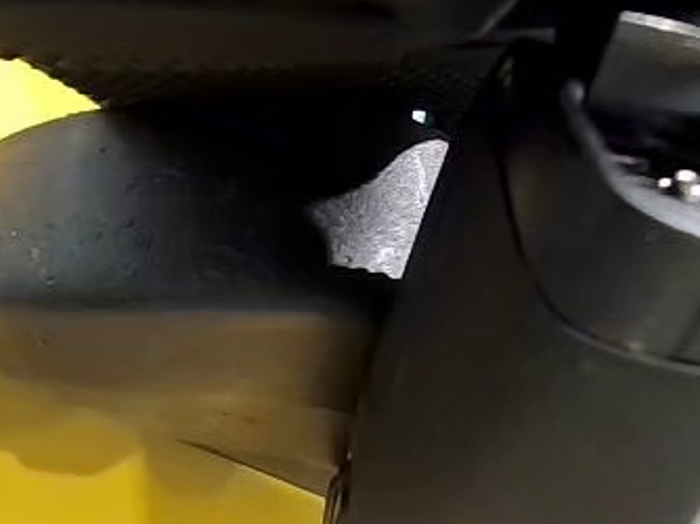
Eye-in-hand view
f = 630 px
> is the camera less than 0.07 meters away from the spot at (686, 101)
yes
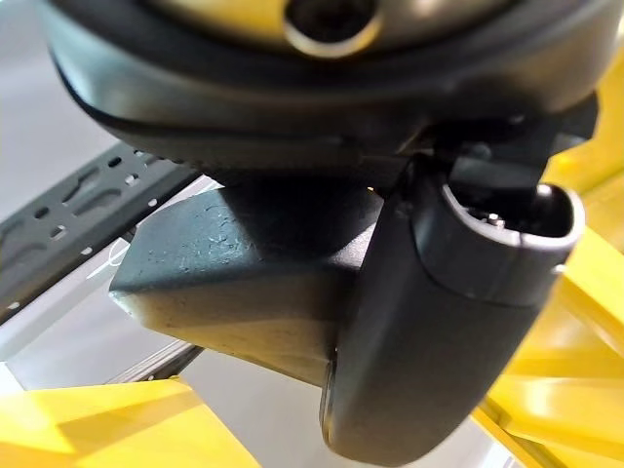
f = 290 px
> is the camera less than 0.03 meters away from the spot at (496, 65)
no
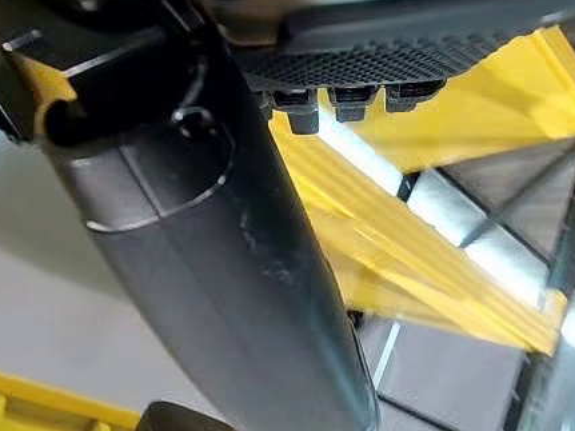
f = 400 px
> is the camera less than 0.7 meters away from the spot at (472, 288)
yes
